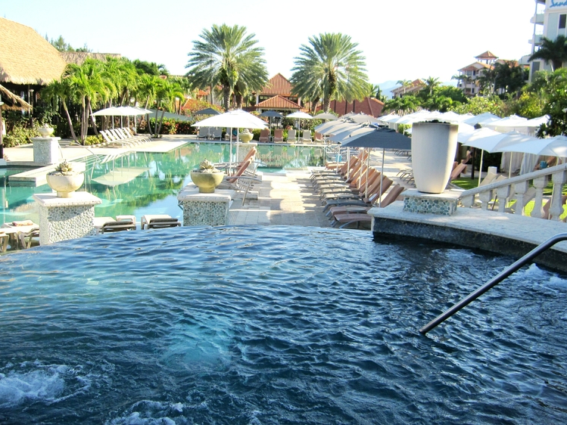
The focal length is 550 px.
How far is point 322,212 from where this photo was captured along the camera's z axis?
12.5m

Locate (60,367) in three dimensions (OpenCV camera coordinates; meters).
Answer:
(-1.74, 1.21, 4.29)

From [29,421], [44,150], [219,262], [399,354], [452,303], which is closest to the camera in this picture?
[29,421]

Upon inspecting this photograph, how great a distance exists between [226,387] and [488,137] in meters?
13.8

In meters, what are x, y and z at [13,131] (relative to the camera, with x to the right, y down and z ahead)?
(-14.48, -4.32, 29.41)

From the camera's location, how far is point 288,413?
378 centimetres

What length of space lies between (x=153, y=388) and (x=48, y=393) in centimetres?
72

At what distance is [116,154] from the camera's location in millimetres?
27107

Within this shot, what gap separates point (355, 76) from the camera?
2056 inches

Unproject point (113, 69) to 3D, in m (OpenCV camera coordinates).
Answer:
(-10.68, -9.00, 34.35)

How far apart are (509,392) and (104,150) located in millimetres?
27309

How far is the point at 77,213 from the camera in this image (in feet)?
28.0

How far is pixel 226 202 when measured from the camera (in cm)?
960

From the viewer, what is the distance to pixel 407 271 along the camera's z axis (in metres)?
6.93

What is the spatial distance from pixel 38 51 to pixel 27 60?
11.4 feet

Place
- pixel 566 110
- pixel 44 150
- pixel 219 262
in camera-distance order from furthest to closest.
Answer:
1. pixel 44 150
2. pixel 566 110
3. pixel 219 262

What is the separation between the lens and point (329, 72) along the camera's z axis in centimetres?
5224

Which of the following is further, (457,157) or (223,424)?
(457,157)

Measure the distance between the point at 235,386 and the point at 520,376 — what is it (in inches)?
88.9

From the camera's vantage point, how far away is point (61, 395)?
388cm

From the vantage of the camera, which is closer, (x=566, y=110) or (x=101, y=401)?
(x=101, y=401)

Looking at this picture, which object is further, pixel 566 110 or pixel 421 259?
pixel 566 110

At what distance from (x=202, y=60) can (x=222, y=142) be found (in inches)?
563
